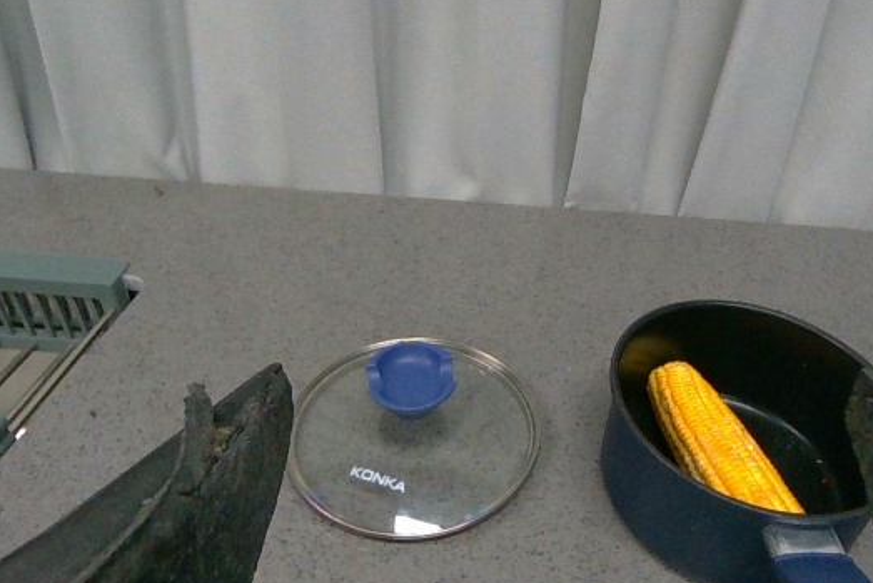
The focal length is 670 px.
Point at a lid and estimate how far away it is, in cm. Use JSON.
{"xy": [416, 433], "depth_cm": 44.6}
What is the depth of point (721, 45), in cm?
62.6
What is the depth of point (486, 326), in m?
0.55
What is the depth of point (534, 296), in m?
0.59
